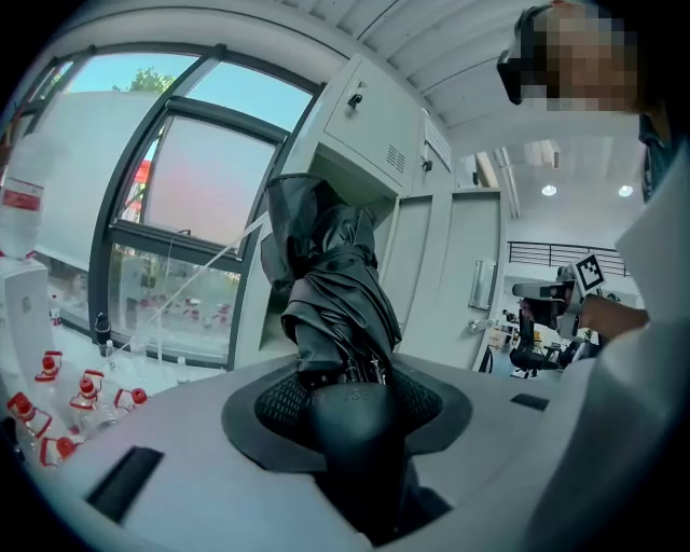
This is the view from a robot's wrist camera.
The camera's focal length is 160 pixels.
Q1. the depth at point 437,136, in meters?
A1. 0.529 meters, roughly.

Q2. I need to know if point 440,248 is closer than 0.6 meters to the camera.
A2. Yes.

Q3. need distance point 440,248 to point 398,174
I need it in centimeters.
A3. Somewhere around 26.3 centimeters.

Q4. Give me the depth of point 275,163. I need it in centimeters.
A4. Depth: 93.6 centimeters.

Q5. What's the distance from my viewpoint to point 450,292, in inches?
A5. Roughly 11.3 inches.

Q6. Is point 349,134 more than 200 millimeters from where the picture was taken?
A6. Yes.

